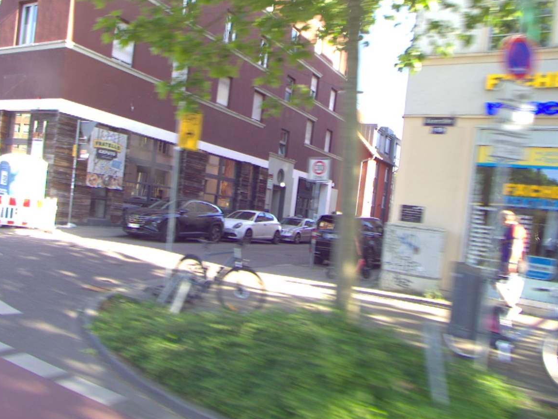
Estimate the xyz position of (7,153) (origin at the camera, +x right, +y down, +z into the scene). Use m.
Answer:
(-10.81, -2.15, 18.43)

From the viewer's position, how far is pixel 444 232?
10114 mm

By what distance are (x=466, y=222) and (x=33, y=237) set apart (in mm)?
12234

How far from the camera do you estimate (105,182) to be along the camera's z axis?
18.5 meters

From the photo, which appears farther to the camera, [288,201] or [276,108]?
[288,201]

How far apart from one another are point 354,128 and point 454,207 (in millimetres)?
6361

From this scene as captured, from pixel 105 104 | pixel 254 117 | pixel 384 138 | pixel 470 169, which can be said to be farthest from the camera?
pixel 384 138

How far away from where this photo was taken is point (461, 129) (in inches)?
407

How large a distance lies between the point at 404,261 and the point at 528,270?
2478 mm

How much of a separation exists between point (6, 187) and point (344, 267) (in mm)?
15862

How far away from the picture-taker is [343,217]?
185 inches

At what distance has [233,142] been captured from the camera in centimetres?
2611

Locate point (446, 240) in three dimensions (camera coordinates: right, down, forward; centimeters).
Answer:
(355, 62, 1035)

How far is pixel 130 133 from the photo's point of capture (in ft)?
63.8

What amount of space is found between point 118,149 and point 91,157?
4.48 feet

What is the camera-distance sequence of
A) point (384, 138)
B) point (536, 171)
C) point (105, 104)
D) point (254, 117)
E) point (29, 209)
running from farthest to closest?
point (384, 138) > point (254, 117) > point (105, 104) > point (29, 209) > point (536, 171)

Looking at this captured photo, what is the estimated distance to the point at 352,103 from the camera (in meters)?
4.77

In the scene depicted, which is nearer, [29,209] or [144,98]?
[29,209]

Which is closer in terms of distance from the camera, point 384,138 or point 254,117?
point 254,117

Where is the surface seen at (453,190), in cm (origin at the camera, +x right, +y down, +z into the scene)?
(368, -38, 1034)

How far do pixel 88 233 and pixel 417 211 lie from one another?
11392 mm

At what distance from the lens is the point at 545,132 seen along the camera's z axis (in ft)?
31.3

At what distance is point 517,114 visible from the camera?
4.69 m
